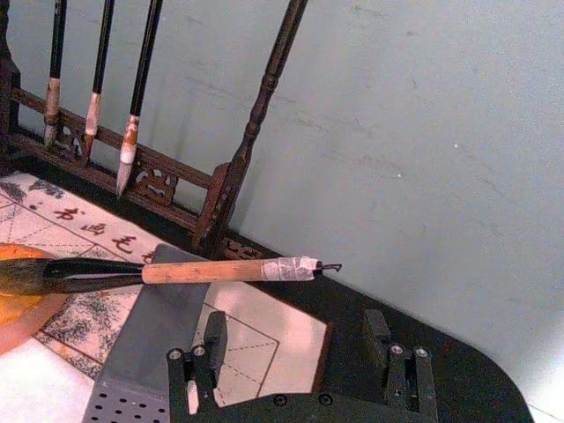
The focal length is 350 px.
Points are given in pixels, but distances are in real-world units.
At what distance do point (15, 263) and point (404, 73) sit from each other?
375mm

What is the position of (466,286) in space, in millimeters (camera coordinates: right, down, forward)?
(221, 89, 409)

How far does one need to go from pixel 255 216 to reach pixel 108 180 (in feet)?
0.60

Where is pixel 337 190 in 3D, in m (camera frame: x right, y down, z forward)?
(0.067, -0.025, 0.410)

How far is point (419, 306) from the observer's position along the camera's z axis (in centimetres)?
43.4

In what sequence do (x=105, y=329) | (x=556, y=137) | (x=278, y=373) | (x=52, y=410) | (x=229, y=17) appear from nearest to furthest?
1. (x=52, y=410)
2. (x=105, y=329)
3. (x=278, y=373)
4. (x=556, y=137)
5. (x=229, y=17)

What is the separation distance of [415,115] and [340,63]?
9.5 centimetres

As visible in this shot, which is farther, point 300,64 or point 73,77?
point 73,77

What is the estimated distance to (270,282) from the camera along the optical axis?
0.39m

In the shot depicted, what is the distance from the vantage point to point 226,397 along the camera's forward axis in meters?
0.25

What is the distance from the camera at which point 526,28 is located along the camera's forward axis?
1.010 feet

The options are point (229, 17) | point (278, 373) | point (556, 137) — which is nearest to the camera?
point (278, 373)

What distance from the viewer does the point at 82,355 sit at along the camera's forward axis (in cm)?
24.2

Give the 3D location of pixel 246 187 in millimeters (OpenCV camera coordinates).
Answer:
(-43, -31, 441)

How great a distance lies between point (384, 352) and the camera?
141 mm

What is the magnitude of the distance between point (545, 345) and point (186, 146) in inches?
19.66

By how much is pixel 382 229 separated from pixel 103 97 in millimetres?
394

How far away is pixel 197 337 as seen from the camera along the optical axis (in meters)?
0.29

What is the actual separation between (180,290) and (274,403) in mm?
164

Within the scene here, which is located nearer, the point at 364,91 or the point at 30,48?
the point at 364,91

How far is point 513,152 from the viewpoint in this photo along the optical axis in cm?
34.5

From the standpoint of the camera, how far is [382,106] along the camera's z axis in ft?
1.19

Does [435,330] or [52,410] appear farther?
[435,330]
